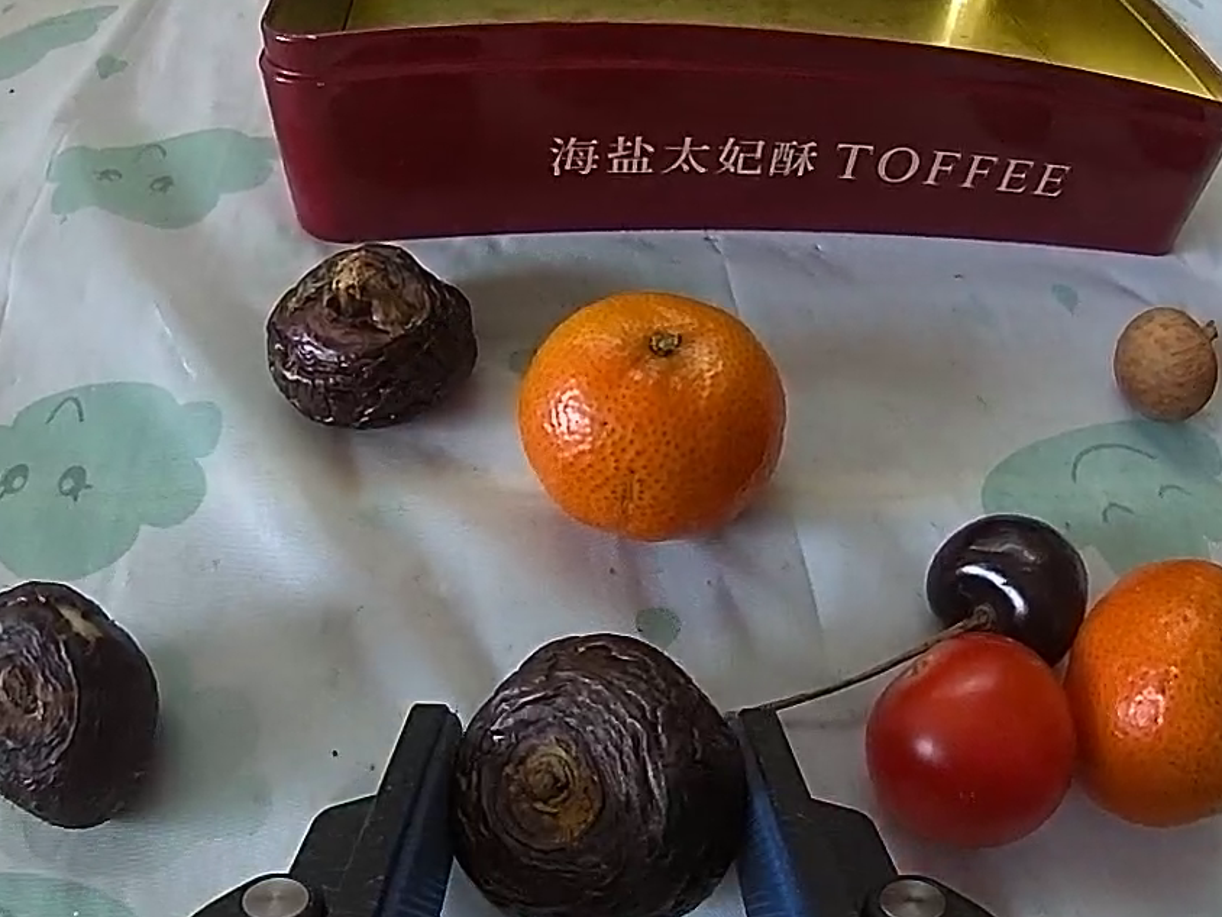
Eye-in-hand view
**Question:** If the photo is rotated 90 degrees clockwise, which ends up farther right: the orange near (653, 404) or the tin itself?
**Answer:** the tin itself

**Question:** Where, left or right, would the tomato near (966, 738) be in a left-right mirrored copy of the picture?
**Answer:** left

**Question:** Which way should the tomato near (966, 738) slide to get farther from the centre of the photo, right or left?
**Answer:** right

